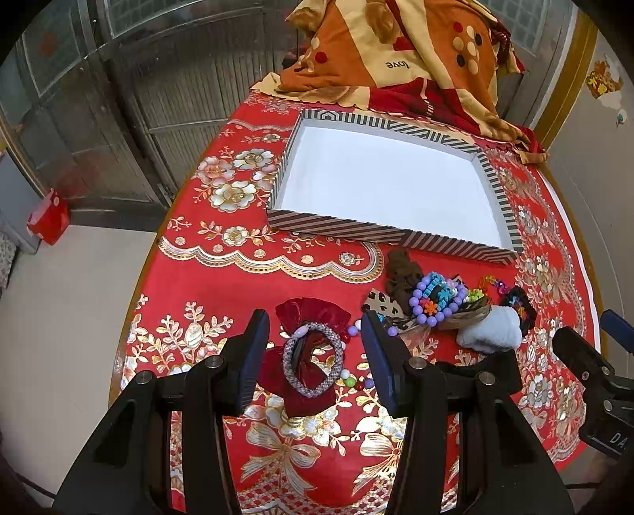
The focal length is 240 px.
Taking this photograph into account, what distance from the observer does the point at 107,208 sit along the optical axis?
1277 mm

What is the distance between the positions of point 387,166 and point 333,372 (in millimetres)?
291

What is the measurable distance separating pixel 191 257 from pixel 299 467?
0.812 feet

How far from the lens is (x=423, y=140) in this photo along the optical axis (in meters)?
0.361

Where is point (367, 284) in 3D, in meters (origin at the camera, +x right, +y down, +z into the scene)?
(0.056, 0.026, 0.249)

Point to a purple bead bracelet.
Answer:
(436, 297)

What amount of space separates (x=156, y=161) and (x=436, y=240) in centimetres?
126.7

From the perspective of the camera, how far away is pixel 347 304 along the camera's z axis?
0.782ft

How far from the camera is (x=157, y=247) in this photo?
24.8cm

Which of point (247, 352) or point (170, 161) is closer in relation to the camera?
point (247, 352)

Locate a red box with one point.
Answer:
(50, 222)

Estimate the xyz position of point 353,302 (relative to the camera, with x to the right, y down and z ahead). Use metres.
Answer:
(0.040, 0.044, 0.240)

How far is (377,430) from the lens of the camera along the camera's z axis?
17.9cm

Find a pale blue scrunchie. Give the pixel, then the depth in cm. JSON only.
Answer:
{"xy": [491, 331], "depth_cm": 18.9}

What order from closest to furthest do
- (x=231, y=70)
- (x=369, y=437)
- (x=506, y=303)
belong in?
1. (x=369, y=437)
2. (x=506, y=303)
3. (x=231, y=70)

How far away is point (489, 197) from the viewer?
0.318 metres

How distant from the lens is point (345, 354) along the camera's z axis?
0.213m

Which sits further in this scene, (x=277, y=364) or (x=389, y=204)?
(x=389, y=204)

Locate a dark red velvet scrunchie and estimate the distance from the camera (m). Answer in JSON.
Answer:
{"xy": [311, 313], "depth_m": 0.216}

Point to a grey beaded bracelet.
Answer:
(313, 359)

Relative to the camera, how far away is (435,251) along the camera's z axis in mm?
266

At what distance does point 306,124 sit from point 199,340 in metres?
0.364

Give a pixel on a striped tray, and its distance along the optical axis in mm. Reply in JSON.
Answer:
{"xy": [349, 232], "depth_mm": 257}
